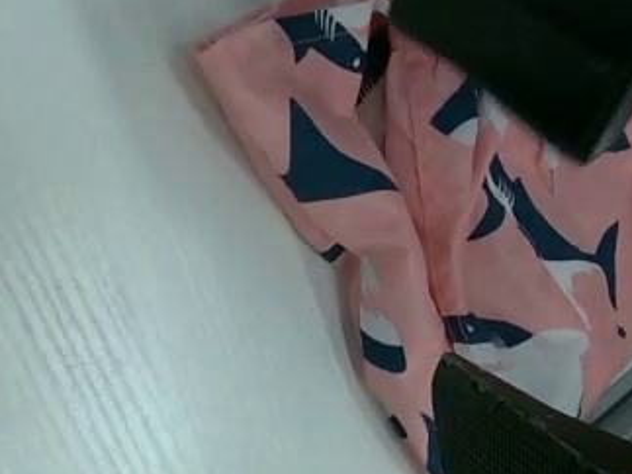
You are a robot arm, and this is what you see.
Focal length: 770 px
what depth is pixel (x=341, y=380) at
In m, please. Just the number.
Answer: 0.334
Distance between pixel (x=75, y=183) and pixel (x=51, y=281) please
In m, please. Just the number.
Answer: 0.036
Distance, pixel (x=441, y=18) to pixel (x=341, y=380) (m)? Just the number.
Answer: 0.166
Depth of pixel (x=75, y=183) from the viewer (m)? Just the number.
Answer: 0.265
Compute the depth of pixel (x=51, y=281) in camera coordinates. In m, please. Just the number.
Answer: 0.257
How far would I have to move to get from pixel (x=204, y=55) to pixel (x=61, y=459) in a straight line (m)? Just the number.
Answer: 0.153
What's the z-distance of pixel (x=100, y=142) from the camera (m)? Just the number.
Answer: 0.272
